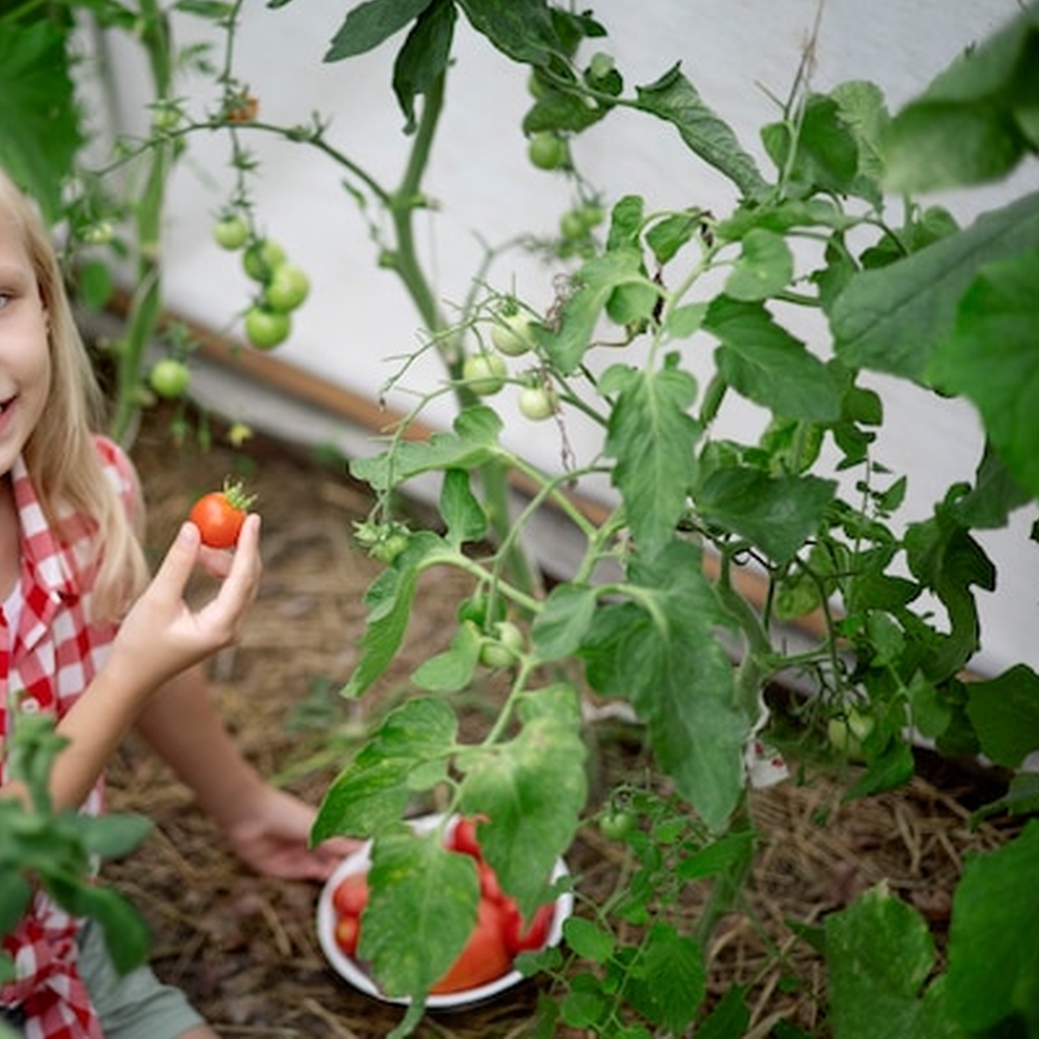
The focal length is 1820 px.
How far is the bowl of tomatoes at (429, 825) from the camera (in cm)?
169.8
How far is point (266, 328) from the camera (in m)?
1.844
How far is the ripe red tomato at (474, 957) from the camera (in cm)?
166.1
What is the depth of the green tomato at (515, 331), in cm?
129.2
